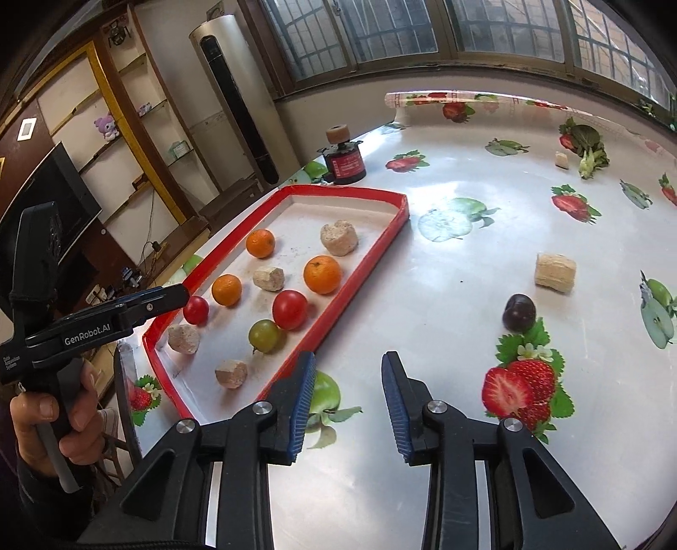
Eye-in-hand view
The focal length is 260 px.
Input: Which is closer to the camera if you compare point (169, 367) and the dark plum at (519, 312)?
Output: I'd say the dark plum at (519, 312).
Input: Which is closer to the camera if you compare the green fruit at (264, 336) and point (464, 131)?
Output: I'd say the green fruit at (264, 336).
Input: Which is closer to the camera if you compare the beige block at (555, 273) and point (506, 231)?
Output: I'd say the beige block at (555, 273).
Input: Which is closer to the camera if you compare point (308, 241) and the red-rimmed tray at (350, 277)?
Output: I'd say the red-rimmed tray at (350, 277).
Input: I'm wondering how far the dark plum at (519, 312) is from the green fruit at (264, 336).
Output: Approximately 19.7 centimetres.
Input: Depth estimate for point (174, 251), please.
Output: Point (174, 251) sits about 149.7 centimetres away.
